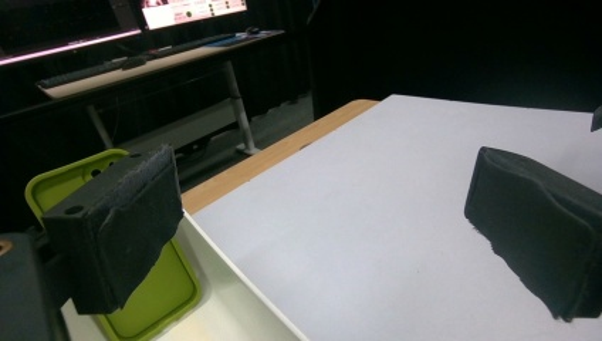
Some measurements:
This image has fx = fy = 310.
Between the point at x=213, y=155 and the phone at x=152, y=299, which is at greater depth?
point at x=213, y=155

between the point at x=307, y=98 and the point at x=494, y=267 which is further from camera
point at x=307, y=98

distance from camera to the point at x=280, y=179? (in mm) No need to be exact. Number only.
451

Need the closer of the point at x=301, y=205 and the point at x=34, y=161 to the camera.
point at x=301, y=205

Any idea how far the phone at x=152, y=299 is from the point at x=280, y=179? (in mm) No need to be exact. Number only.
234

What's the depth to the point at x=406, y=34? (in mm) No need to be exact. Number only.
1270

Q: distance between the point at x=406, y=34 and the point at x=34, y=161? (in mm) No need to be exact. Number only.
1870

